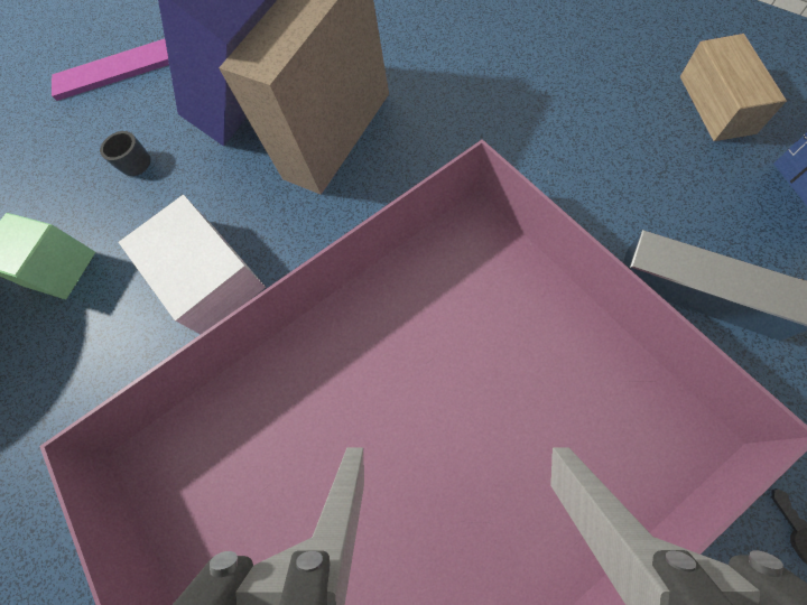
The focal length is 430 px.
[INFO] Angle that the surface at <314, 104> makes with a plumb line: 0°
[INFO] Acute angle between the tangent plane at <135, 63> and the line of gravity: 89°
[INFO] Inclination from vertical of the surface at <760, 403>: 0°
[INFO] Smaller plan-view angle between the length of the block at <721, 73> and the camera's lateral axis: 83°
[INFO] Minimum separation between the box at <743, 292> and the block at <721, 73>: 11.1 cm
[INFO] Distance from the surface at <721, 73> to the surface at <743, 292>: 16.8 cm
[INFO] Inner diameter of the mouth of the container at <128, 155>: 2.5 cm
